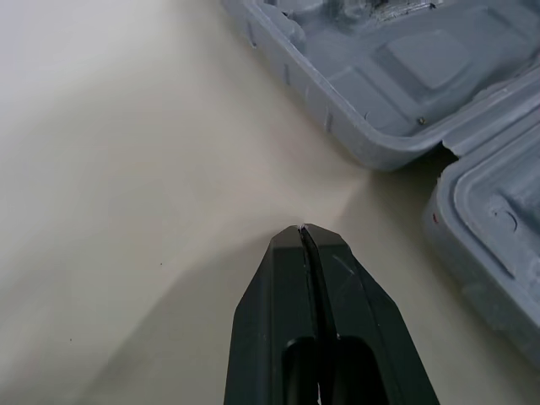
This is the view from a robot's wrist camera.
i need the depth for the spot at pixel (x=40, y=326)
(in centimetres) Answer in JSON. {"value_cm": 8.5}
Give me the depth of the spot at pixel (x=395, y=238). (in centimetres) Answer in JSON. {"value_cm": 9.4}
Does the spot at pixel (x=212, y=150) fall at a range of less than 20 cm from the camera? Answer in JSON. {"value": true}
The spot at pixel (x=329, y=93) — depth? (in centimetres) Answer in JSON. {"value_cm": 9.5}
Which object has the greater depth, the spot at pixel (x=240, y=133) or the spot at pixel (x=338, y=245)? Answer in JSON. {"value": "spot at pixel (x=240, y=133)"}
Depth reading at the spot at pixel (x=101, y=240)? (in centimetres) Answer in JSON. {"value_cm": 9.5}
